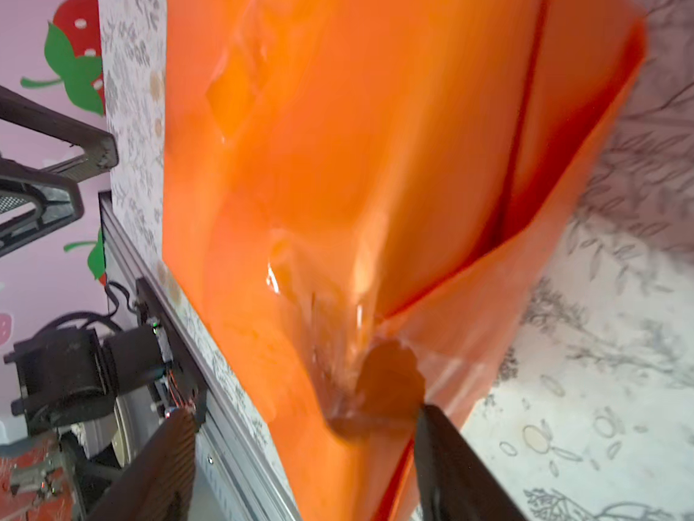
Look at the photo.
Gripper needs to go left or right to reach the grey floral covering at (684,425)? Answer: Right
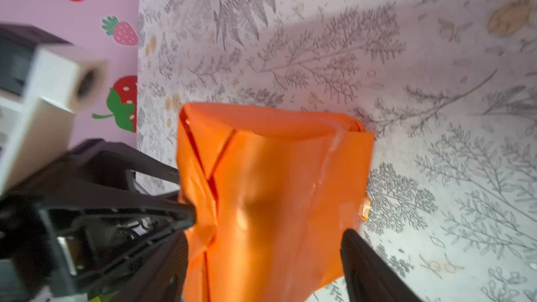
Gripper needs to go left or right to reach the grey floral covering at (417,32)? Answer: Right
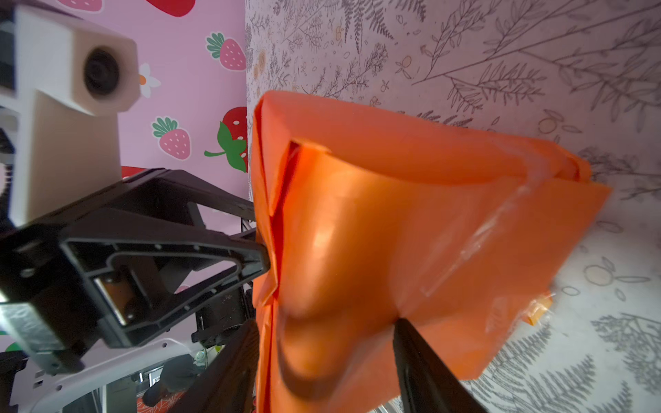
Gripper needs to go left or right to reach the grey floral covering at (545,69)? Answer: Right
